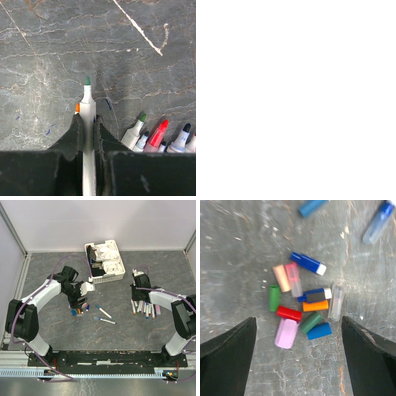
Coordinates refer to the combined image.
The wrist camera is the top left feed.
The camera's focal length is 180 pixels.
<question>Estimate the distance between the camera and the green-tipped pen at pixel (x=87, y=101).
[A] 6.7cm
[B] 29.1cm
[C] 13.9cm</question>
<answer>[C]</answer>
<question>Looking at this photo, what's the depth of pixel (x=137, y=105)?
[A] 2.0cm
[B] 15.9cm
[C] 4.0cm
[D] 8.0cm</question>
<answer>[B]</answer>
<question>Distance from the green-tipped pen at pixel (x=87, y=101) to pixel (x=110, y=125)?
[A] 8.2cm
[B] 3.9cm
[C] 17.3cm
[D] 36.6cm</question>
<answer>[B]</answer>
<question>how far away is pixel (x=22, y=86) from the camera in this shot
[A] 28.3cm
[B] 15.7cm</question>
<answer>[B]</answer>
<question>Compute the depth of pixel (x=142, y=104) in camera coordinates.
[A] 8.9cm
[B] 28.3cm
[C] 15.8cm</question>
<answer>[C]</answer>
